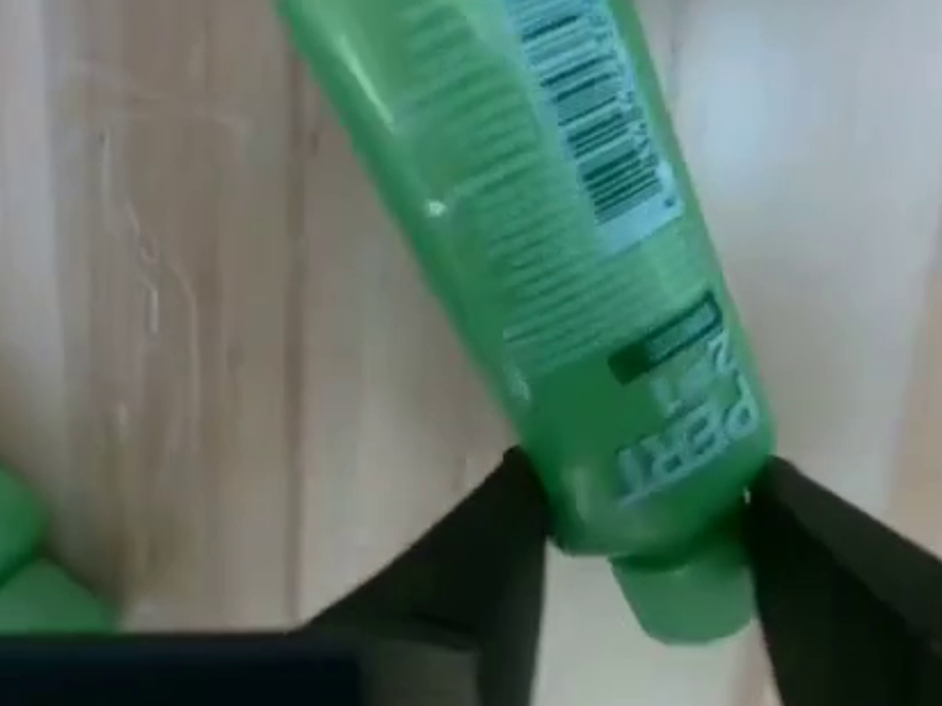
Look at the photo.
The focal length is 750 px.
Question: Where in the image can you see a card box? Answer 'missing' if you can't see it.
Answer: missing

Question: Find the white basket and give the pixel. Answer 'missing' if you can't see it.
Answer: missing

